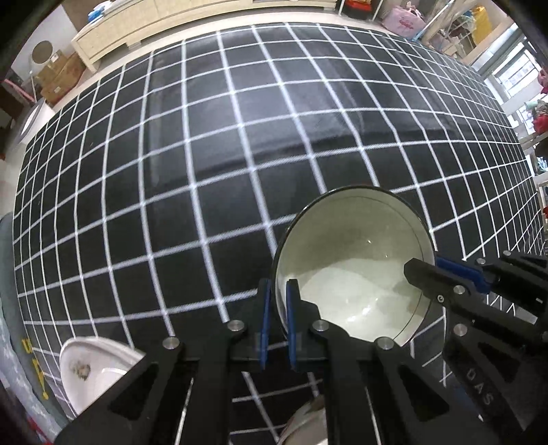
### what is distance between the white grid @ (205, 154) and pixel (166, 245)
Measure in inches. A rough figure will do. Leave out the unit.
4

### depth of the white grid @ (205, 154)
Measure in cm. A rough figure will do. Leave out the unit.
21

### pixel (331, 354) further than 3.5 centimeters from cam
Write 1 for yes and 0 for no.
1

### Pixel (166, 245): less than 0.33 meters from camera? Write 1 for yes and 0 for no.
1

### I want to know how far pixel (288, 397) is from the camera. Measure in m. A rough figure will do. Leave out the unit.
0.18

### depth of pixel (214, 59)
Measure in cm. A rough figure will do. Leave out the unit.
23

